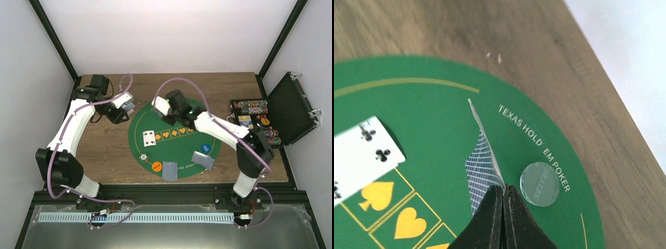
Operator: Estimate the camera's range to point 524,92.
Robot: 32.7cm
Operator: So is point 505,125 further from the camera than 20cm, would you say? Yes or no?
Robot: Yes
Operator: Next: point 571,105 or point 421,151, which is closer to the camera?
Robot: Point 421,151
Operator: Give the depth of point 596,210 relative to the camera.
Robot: 31.5cm
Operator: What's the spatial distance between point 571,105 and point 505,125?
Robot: 14.5cm
